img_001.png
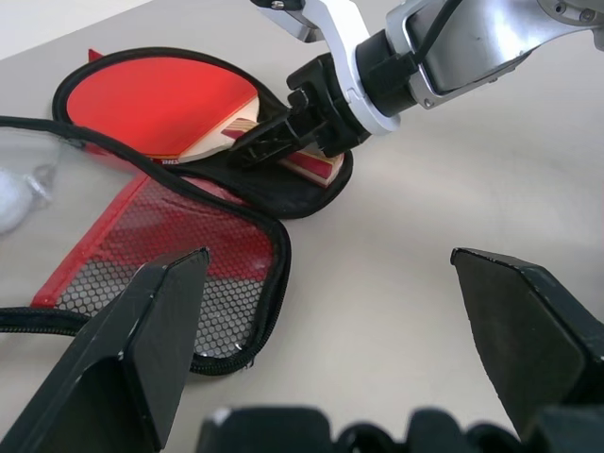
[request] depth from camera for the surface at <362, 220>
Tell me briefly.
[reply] 0.268 meters, roughly.
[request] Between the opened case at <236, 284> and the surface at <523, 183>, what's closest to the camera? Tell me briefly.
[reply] That's the opened case at <236, 284>.
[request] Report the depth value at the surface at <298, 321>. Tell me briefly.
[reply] That's 0.214 meters.
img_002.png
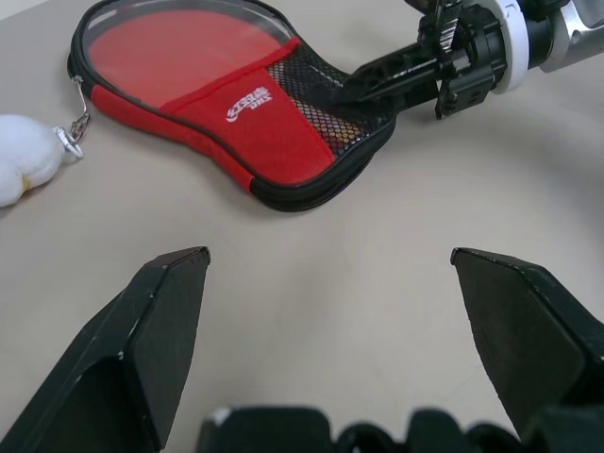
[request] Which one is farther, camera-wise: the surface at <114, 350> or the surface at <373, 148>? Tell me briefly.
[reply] The surface at <373, 148>, I'd say.
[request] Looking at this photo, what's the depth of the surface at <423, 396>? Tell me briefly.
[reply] Its depth is about 0.174 meters.
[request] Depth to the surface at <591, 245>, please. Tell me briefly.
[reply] 0.230 meters.
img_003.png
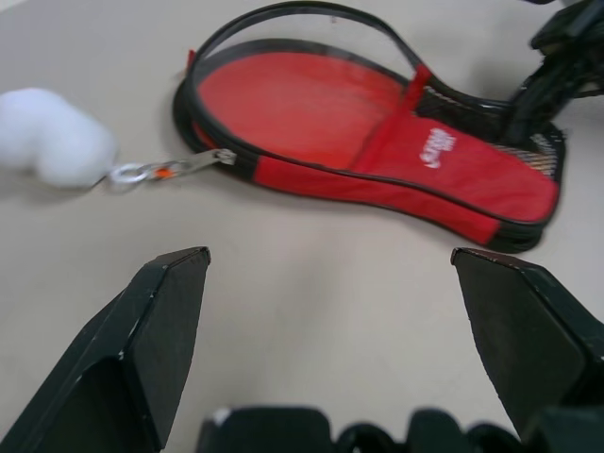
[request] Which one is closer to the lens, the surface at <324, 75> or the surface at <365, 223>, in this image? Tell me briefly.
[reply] The surface at <365, 223> is nearer.
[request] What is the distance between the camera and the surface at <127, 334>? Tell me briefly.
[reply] The surface at <127, 334> sits about 0.060 meters away.
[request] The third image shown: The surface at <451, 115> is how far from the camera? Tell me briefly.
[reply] About 0.272 meters.
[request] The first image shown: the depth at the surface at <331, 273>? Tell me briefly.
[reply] I'd say 0.237 meters.
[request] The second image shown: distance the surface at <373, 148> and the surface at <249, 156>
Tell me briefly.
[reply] Roughly 0.082 meters in a straight line.
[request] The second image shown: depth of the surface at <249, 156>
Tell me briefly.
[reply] Roughly 0.227 meters.
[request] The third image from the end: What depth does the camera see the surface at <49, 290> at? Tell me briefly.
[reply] Approximately 0.185 meters.
